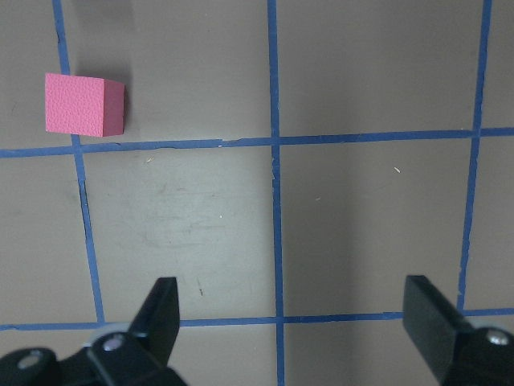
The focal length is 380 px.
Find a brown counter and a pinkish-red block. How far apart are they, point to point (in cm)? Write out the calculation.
Brown counter: at (369, 233), depth ~ 47.7 cm
Pinkish-red block: at (83, 103), depth ~ 38.3 cm
Gap across the image ~ 34.9 cm
Depth gap = 47.7 - 38.3 = 9.4 cm
Distance = sqrt(gap across the image**2 + depth gap**2) = sqrt(34.9**2 + 9.4**2) = 36.1 cm
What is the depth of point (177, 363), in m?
0.519
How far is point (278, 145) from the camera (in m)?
0.452
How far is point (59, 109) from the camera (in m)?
0.384
